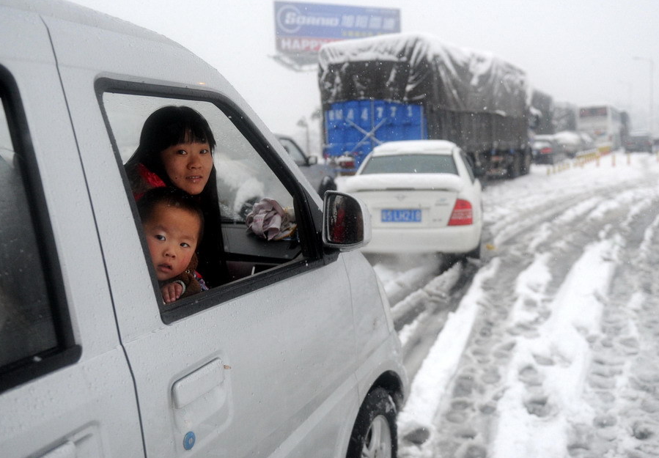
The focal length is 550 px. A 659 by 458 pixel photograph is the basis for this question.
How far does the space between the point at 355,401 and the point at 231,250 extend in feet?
2.62

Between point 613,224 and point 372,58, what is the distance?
6.90m

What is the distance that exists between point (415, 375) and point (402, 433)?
76 centimetres

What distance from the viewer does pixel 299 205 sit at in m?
1.95

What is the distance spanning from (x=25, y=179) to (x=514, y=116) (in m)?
21.4

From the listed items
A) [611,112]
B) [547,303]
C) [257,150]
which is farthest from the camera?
[611,112]

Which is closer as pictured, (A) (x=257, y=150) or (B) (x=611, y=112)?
(A) (x=257, y=150)

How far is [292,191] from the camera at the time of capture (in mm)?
1939

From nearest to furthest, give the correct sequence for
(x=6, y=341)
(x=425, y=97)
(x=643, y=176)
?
(x=6, y=341) < (x=425, y=97) < (x=643, y=176)

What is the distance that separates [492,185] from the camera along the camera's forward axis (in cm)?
2002

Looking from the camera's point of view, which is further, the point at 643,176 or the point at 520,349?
the point at 643,176

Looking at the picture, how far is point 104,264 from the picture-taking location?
3.75 ft

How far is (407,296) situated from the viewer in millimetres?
5748

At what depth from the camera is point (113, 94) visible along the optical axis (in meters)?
1.37

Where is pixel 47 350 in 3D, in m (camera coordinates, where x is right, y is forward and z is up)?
(-0.53, 1.05, -0.23)

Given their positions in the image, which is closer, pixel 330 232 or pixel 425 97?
pixel 330 232

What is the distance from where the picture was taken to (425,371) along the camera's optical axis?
3935mm

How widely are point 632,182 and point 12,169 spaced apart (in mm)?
19742

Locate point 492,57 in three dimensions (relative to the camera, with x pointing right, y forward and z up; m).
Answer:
(5.23, 17.73, 5.51)

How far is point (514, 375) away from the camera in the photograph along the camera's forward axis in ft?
12.5

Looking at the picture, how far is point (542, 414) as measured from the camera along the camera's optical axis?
327 cm

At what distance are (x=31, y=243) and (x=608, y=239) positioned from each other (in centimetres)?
887

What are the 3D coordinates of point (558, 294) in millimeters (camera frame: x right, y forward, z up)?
(2344, 5655, -668)
